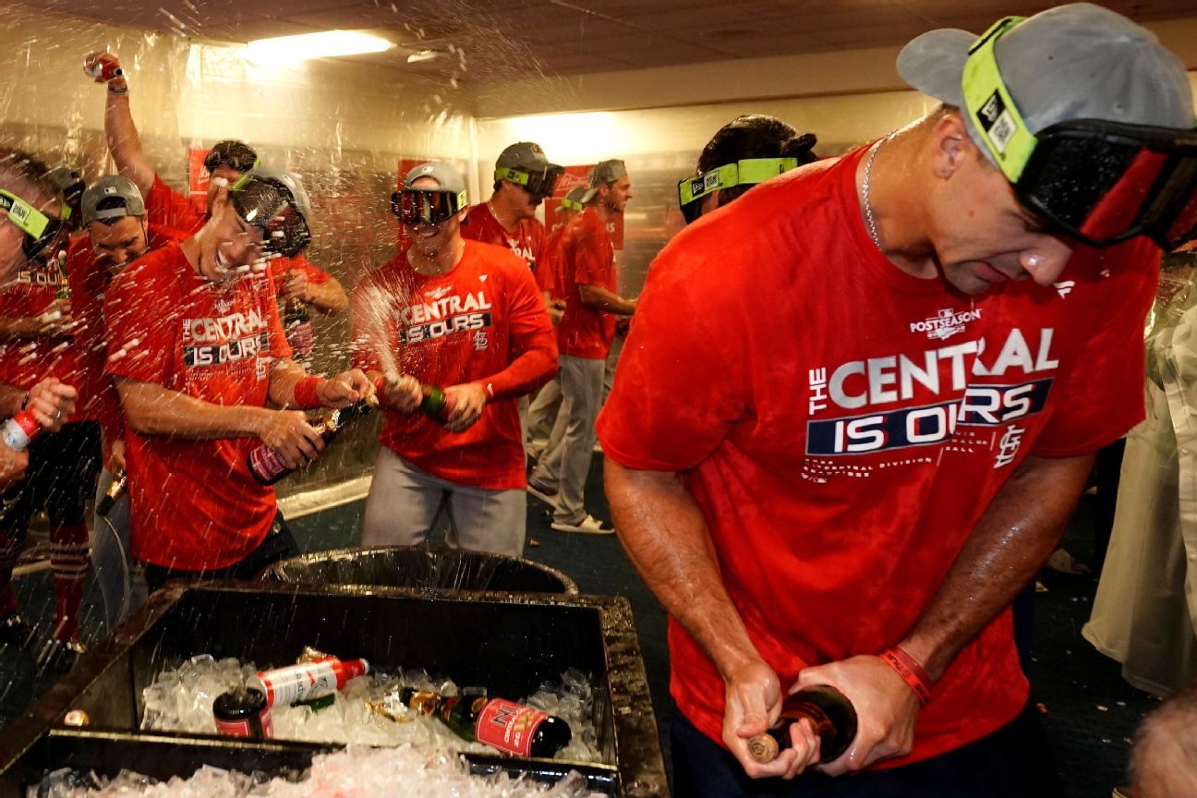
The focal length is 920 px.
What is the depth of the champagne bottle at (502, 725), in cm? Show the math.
Edges: (440, 704), (568, 745)
Real size ≈ 23.8 cm
Apparent size = √((568 − 440)² + (745 − 704)²) = 134 px
Distance from the camera = focal length × real size ÷ apparent size = 920 × 23.8 ÷ 134 = 163.4 cm
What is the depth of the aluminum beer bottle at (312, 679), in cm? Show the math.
Edges: (263, 692), (369, 666)
Real size ≈ 21.0 cm
Apparent size = √((369 − 263)² + (692 − 666)²) = 109 px
Distance from the camera = focal length × real size ÷ apparent size = 920 × 21.0 ÷ 109 = 177.2 cm
